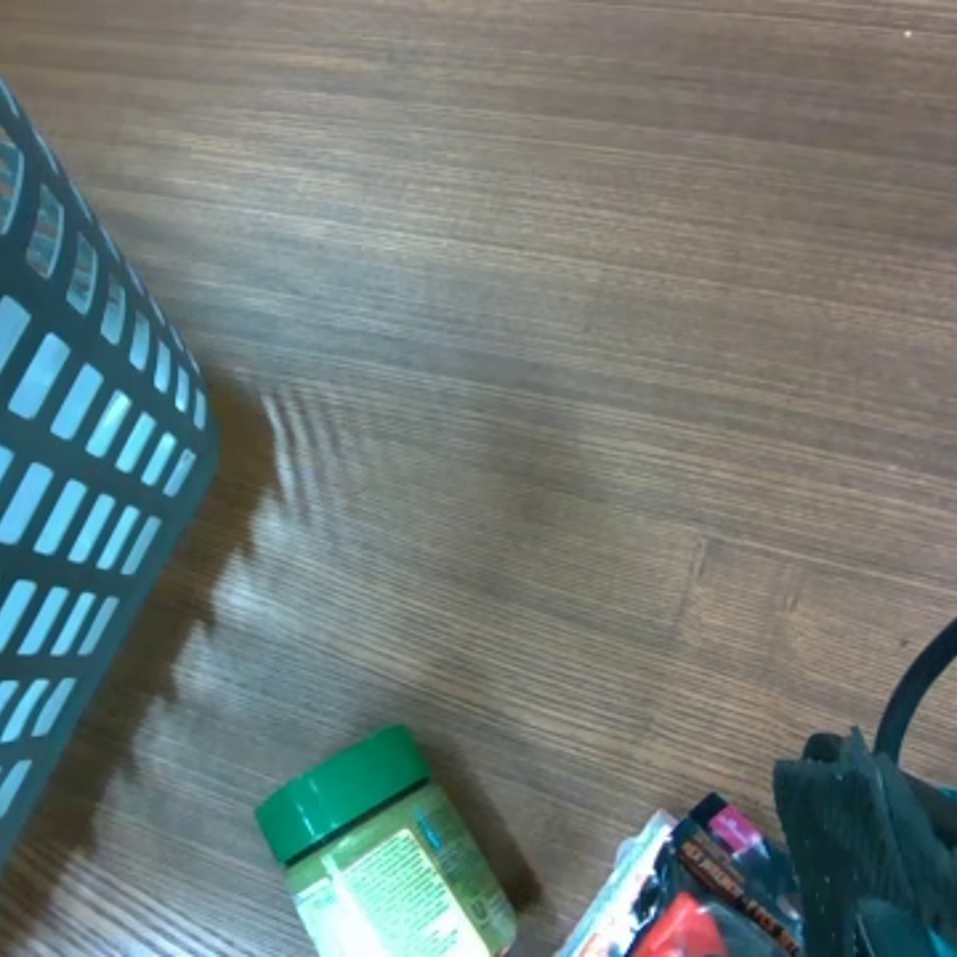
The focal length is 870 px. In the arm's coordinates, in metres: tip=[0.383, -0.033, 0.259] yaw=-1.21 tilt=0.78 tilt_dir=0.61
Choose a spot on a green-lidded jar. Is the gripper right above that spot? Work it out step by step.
Green-lidded jar: at (389, 875)
Going straight down, the gripper lands at: (512, 755)
Error right in the picture: about -0.038 m
Error up in the picture: about -0.038 m
Picture right, in the arm's axes = (cos(yaw), sin(yaw)) = (cos(-1.21), sin(-1.21)) = (0.353, -0.936)
Picture up, in the arm's axes = (-sin(yaw), cos(yaw)) = (0.936, 0.353)
Move = error right * picture right + error up * picture up = -0.038 * (0.353, -0.936) + (-0.038) * (0.936, 0.353) = (-0.049, 0.022) m
New position = tip + move = (0.383, -0.033) + (-0.049, 0.022) = (0.334, -0.011) m
Distance to move = sqrt((-0.049)^2 + 0.022^2) = 0.054 m
Lined up (within 0.02 m)? 0.054 >= 0.02, so no
